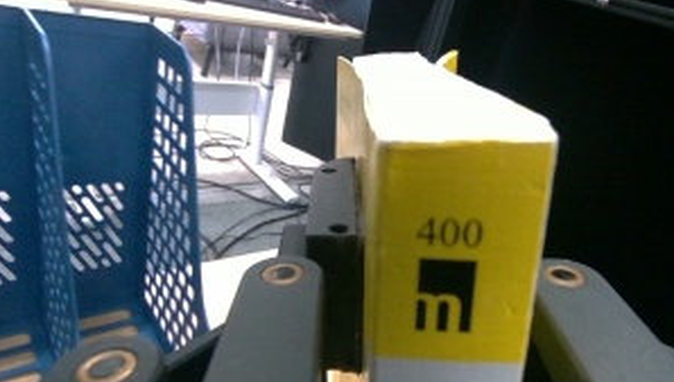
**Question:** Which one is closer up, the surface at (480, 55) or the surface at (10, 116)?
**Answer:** surface at (10, 116)

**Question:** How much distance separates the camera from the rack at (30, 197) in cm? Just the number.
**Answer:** 39.3

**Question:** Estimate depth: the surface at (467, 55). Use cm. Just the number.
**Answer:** 161.3

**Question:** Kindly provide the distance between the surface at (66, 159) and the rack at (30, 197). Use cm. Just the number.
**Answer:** 4.0

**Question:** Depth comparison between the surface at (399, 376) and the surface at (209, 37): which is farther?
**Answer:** surface at (209, 37)

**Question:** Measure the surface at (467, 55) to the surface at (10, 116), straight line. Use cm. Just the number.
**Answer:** 147.1

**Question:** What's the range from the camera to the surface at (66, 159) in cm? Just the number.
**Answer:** 39.8

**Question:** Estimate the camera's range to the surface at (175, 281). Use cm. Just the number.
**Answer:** 40.6

